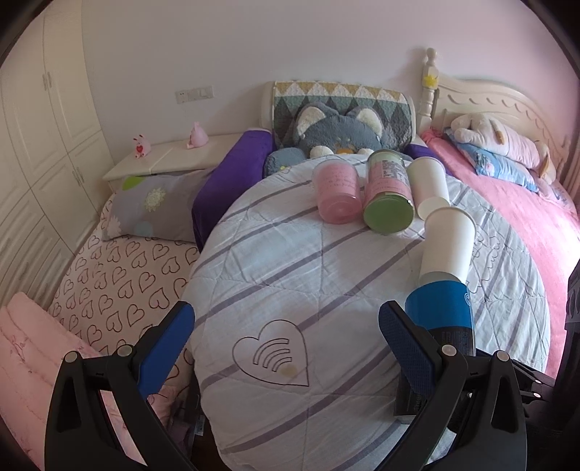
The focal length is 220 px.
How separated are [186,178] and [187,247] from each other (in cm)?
31.3

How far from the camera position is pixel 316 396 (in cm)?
14.6

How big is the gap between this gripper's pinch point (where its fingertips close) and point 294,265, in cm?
11.1

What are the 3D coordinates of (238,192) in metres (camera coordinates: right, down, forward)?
(-0.135, -0.134, 0.634)

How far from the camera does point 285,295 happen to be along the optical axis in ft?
0.706

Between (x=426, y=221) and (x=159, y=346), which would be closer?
(x=159, y=346)

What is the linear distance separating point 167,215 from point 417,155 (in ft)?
3.556

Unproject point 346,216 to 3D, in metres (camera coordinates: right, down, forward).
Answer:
(0.077, -0.029, 0.275)

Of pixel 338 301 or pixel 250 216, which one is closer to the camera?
pixel 338 301

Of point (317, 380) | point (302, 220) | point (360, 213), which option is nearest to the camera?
point (317, 380)

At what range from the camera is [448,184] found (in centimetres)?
35.3

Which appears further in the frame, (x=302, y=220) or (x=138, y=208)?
(x=138, y=208)

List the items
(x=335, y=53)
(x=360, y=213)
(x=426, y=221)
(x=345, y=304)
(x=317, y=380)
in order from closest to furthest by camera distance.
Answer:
1. (x=317, y=380)
2. (x=345, y=304)
3. (x=426, y=221)
4. (x=360, y=213)
5. (x=335, y=53)

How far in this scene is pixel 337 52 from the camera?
0.805m

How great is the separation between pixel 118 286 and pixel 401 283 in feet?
3.162

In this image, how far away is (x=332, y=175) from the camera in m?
0.274

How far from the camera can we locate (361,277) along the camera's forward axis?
0.226 m

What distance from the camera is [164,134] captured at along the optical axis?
1.231 meters

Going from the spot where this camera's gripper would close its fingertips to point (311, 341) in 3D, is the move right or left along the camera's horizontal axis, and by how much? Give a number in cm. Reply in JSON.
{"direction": "right", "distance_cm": 2.4}

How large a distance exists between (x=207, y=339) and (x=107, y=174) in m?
1.524

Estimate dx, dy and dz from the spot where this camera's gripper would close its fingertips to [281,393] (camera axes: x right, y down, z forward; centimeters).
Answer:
(-0.3, 9.0, 1.8)

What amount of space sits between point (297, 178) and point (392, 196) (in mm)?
176

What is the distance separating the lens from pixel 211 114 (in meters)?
1.126

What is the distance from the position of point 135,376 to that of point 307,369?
143 mm

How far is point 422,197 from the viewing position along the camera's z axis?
267 millimetres

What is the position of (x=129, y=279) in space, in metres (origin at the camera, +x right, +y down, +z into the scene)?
(-0.631, 0.168, 0.740)

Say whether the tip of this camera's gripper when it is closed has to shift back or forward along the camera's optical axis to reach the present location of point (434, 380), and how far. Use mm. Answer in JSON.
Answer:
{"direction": "back", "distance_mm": 78}
